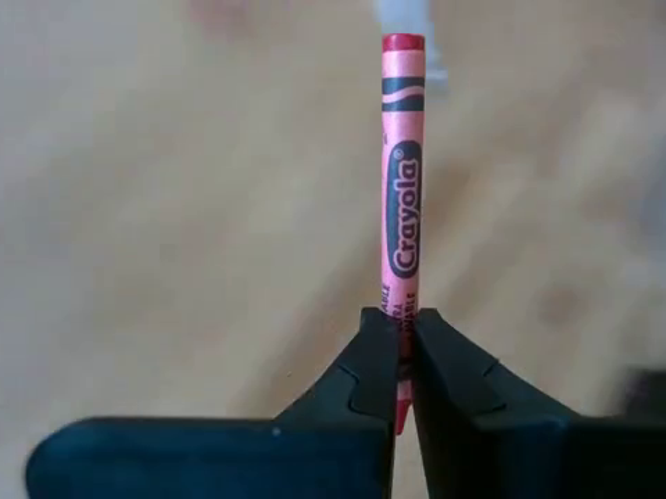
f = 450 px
From the pink-red crayon at (400, 208), how far is pixel (428, 106)? Use a full sentence.
Answer: The Euclidean distance from the pink-red crayon at (400, 208) to pixel (428, 106) measures 21.6 cm.
How far into the scene is pixel (22, 146), counting from the camera? Use a full sentence.
Answer: Measured from the camera, pixel (22, 146) is 19.1 cm away.
camera distance: pixel (598, 273) less than the pink-red crayon at (400, 208)? True or false?
Answer: false
Depth reading at pixel (441, 323)? Use a full sentence.
Answer: Pixel (441, 323) is at a depth of 9.2 cm.
What is the depth value of pixel (27, 193)? Use a full sentence.
Answer: As far as I can tell, pixel (27, 193) is 19.1 cm from the camera.
